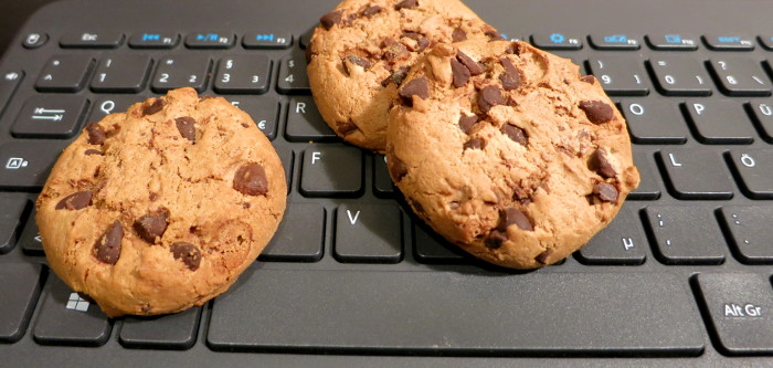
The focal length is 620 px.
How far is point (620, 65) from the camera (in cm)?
18.8
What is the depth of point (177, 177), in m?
0.150
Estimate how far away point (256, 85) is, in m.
0.182
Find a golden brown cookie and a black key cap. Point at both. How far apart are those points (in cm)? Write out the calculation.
Golden brown cookie: at (508, 151), depth ≈ 14.9 cm
Black key cap: at (458, 321), depth ≈ 14.5 cm
Difference in the image plane ≈ 4.2 cm
Depth difference = 14.9 - 14.5 = 0.4 cm
Straight-line distance = √(difference in the image plane² + depth difference²) = √(4.2² + 0.4²) = 4.2 cm
